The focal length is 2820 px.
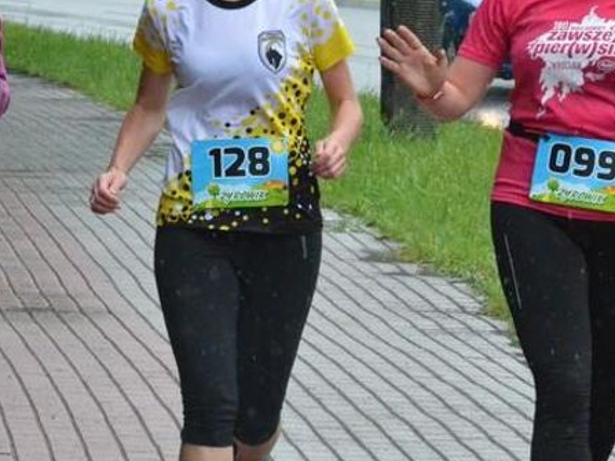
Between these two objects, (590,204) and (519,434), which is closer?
(590,204)

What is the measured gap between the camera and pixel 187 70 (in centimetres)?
633

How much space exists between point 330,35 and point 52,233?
305 inches

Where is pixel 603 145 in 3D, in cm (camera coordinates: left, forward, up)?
(-67, 638, 19)

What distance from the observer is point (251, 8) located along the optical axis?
6322mm

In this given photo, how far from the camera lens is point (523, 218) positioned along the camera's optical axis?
6462mm

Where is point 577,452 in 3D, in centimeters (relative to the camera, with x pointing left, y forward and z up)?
(-61, 640, -50)

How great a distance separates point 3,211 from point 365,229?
191 cm

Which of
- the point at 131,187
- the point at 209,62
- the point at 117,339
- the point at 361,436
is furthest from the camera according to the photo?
the point at 131,187

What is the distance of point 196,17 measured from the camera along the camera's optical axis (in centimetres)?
633

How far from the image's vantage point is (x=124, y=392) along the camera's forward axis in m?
9.58

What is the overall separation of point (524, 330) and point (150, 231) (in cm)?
797

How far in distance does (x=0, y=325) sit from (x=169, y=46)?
4835 millimetres

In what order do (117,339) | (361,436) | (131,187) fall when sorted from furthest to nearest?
(131,187) → (117,339) → (361,436)

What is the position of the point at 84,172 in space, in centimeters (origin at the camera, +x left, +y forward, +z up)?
(133, 1689, 35)

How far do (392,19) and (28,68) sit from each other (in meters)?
7.48

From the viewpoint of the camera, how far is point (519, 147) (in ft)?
21.3

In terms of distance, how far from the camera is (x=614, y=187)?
639cm

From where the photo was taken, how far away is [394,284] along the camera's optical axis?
1275 cm

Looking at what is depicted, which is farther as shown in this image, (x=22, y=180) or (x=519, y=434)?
(x=22, y=180)

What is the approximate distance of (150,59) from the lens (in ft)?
21.2

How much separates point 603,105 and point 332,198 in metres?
9.67

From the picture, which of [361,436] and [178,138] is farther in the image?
[361,436]
